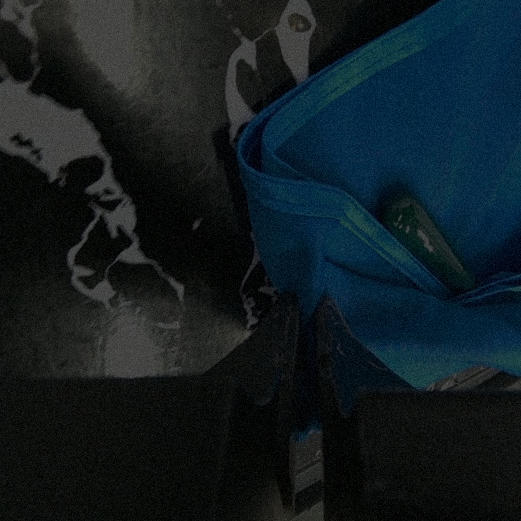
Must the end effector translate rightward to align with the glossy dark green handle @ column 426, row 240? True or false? true
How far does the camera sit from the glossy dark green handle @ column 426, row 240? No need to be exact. Approximately 17 cm.
